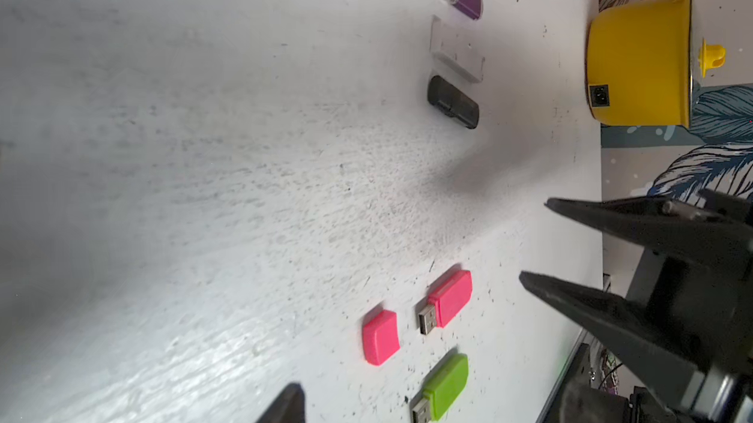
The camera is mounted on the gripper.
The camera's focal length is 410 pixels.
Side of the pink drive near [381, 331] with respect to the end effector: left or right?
left
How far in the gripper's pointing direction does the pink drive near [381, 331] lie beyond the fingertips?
7.6 centimeters
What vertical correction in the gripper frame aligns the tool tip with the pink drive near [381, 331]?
6.2 centimeters down
